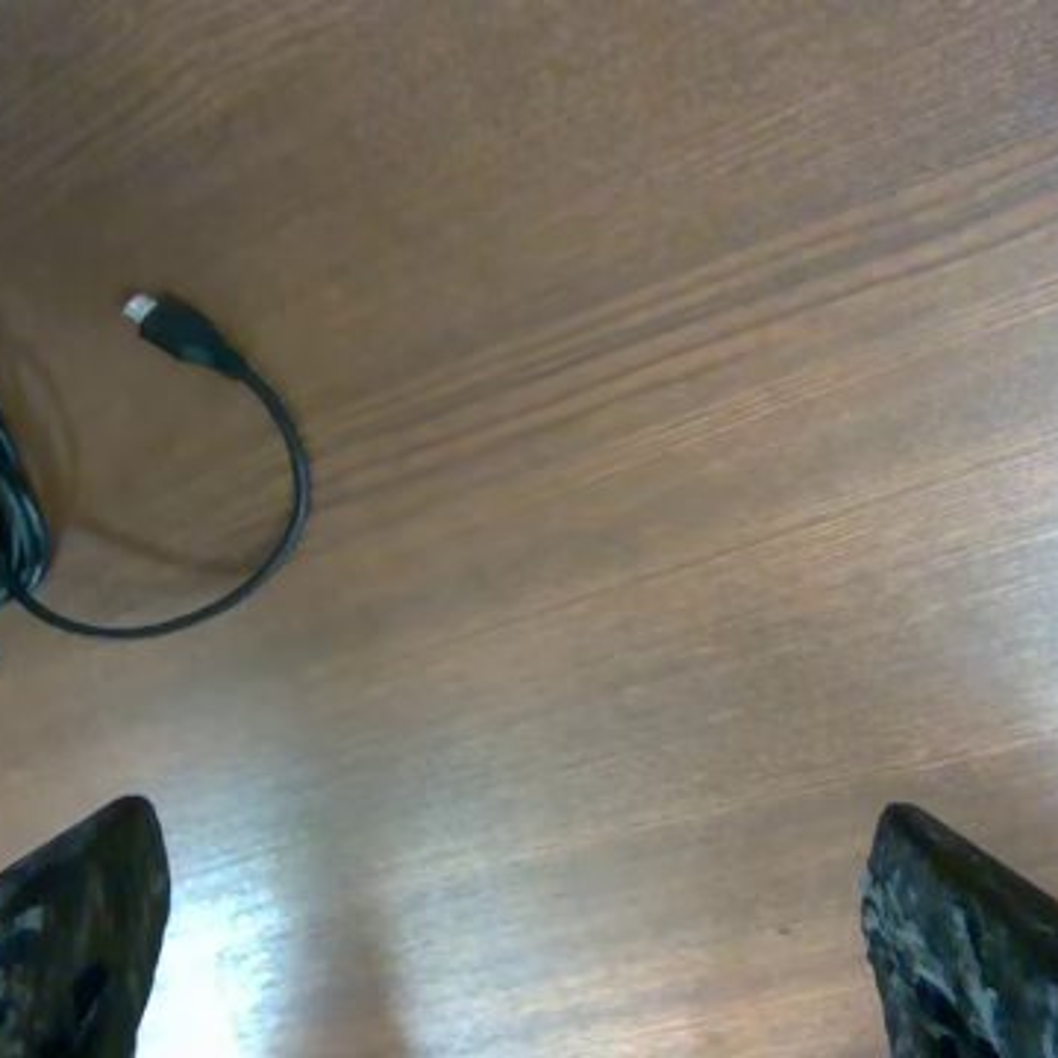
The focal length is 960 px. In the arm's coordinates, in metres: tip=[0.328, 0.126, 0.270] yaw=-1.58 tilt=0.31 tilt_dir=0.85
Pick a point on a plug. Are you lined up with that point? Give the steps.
Plug: at (168, 318)
Going straight down, the gripper lands at: (690, 456)
Error right in the picture ≈ -0.210 m
Error up in the picture ≈ 0.049 m
Picture right, in the arm's axes = (cos(yaw), sin(yaw)) = (cos(-1.58), sin(-1.58)) = (-0.009, -1.000)
Picture up, in the arm's axes = (-sin(yaw), cos(yaw)) = (1.000, -0.009)
Move = error right · picture right + error up · picture up = -0.210 · (-0.009, -1.000) + 0.049 · (1.000, -0.009) = (0.051, 0.210) m
Goal = tip + move = (0.328, 0.126) + (0.051, 0.210) = (0.379, 0.336) m
Distance to move = √(0.051² + 0.210²) = 0.216 m
Lined up (within 0.02 m)? 0.216 ≥ 0.02, so no
